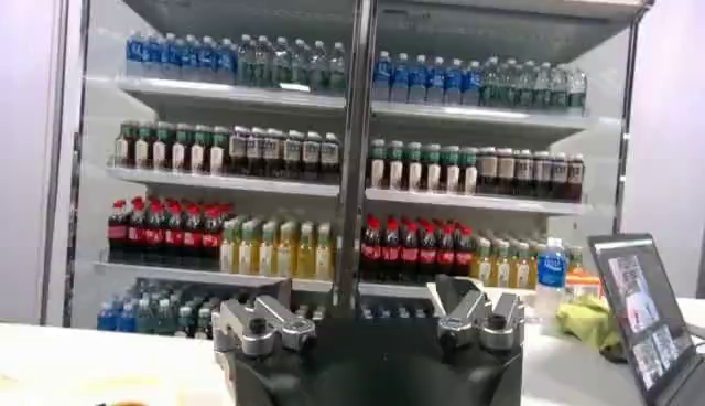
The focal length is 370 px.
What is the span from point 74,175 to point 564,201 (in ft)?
6.033

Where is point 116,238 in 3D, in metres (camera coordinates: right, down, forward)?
(-0.918, 0.109, 1.379)

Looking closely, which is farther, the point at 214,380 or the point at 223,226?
the point at 223,226

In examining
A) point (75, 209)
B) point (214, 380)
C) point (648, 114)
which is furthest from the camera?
point (648, 114)

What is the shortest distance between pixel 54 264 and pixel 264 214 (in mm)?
1351

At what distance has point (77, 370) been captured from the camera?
0.498 m

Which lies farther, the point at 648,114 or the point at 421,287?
the point at 648,114

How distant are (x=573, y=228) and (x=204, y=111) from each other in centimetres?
174.4

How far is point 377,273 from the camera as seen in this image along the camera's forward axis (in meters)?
1.416

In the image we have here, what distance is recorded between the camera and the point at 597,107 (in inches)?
60.11

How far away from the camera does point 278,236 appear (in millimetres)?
1425

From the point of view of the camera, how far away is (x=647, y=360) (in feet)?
1.779

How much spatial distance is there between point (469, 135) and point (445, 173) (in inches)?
13.41

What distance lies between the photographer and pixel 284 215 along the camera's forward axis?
1664 millimetres

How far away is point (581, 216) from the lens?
4.953 ft

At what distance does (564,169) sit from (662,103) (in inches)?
41.47

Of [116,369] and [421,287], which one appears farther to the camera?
[421,287]

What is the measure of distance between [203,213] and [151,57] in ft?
2.129

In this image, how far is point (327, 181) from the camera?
4.793 feet

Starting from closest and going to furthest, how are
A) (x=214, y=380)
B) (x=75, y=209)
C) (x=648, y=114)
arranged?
1. (x=214, y=380)
2. (x=75, y=209)
3. (x=648, y=114)

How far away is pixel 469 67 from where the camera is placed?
147.8 cm

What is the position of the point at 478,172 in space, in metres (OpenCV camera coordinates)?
(0.487, -0.150, 1.459)

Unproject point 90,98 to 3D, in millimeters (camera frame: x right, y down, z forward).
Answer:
(-968, -404, 1312)
